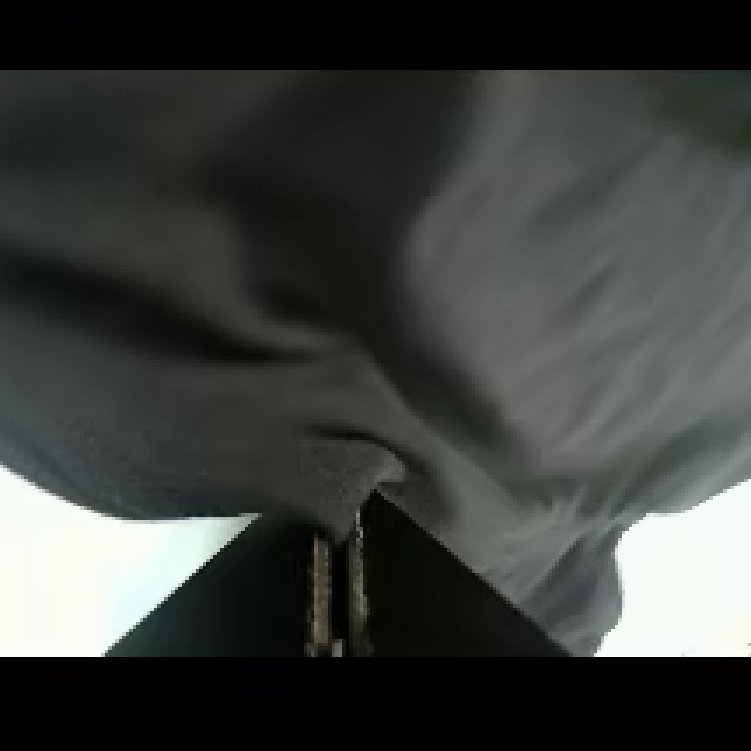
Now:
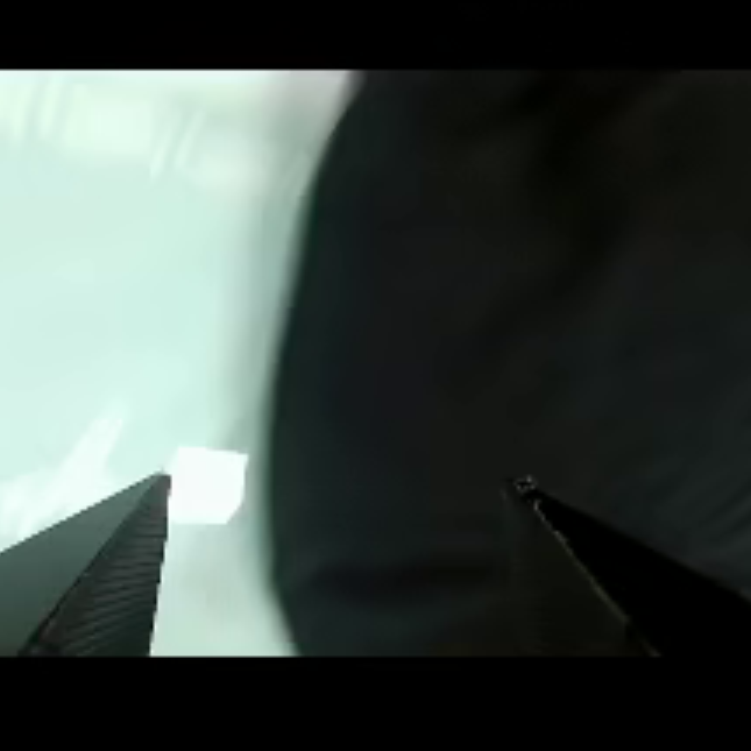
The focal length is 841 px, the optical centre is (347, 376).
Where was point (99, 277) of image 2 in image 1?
out of view
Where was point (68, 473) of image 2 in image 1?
out of view
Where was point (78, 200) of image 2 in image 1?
out of view
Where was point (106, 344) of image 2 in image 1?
out of view
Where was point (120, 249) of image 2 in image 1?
out of view
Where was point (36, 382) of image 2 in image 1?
out of view
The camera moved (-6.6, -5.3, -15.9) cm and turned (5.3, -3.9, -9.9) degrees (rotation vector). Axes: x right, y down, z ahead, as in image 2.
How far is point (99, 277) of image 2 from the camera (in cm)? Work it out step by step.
Match in image 1: out of view, so can't triangulate
Depth ≈ 21.7 cm
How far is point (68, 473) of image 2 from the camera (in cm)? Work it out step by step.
Match in image 1: out of view, so can't triangulate
Depth ≈ 24.1 cm
